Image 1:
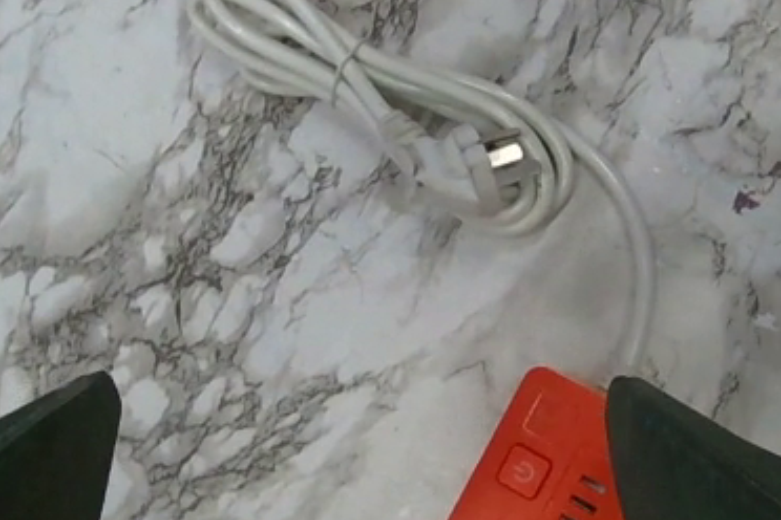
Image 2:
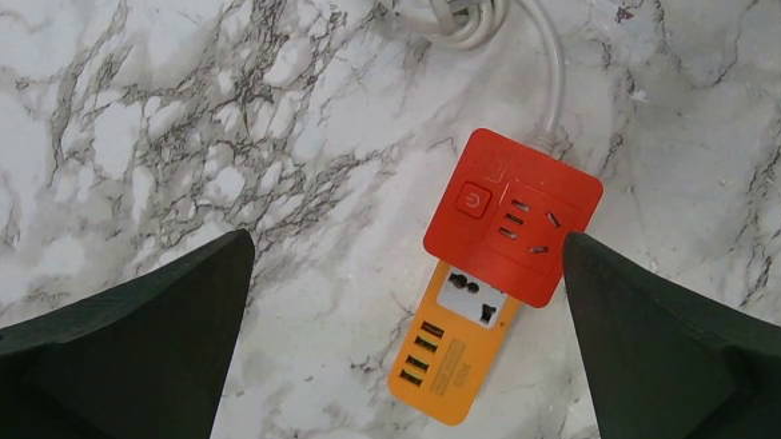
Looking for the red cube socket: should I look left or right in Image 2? right
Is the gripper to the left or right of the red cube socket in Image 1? left
